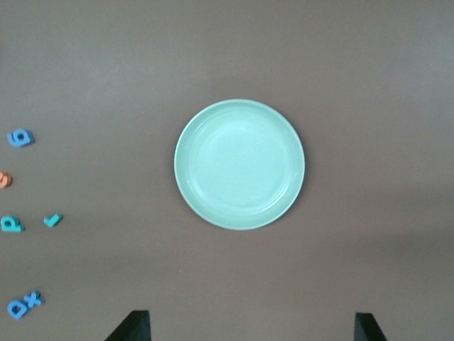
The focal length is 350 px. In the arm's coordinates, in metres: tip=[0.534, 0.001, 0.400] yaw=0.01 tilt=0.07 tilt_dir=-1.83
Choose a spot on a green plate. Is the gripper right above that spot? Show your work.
Green plate: at (240, 163)
Spot straight below the gripper: (273, 187)
Offset right in the image ≈ -0.051 m
Offset up in the image ≈ 0.038 m
Image right, in the arm's axes = (cos(yaw), sin(yaw)) = (cos(0.01), sin(0.01)) = (1.000, 0.010)
Image up, in the arm's axes = (-sin(yaw), cos(yaw)) = (-0.010, 1.000)
Move = offset right · image right + offset up · image up = -0.051 · (1.000, 0.010) + 0.038 · (-0.010, 1.000) = (-0.051, 0.037) m
Target = tip + move = (0.534, 0.001) + (-0.051, 0.037) = (0.483, 0.038) m
Distance to move = √((-0.051)² + 0.037²) = 0.063 m
Lined up (within 0.02 m)? 0.063 ≥ 0.02, so no
